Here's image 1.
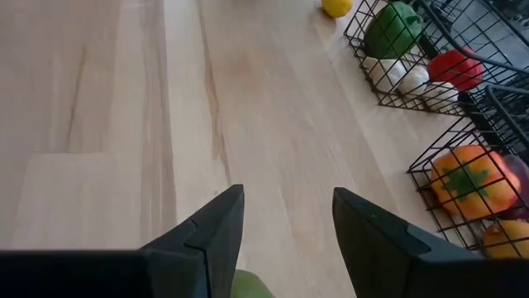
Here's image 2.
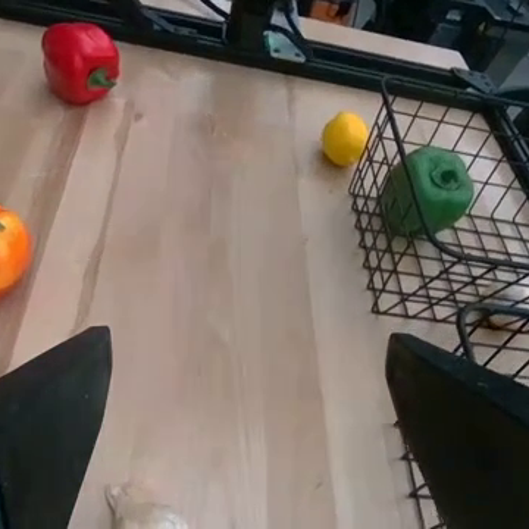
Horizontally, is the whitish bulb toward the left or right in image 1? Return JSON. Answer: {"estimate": "right"}
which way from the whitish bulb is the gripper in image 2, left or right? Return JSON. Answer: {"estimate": "right"}
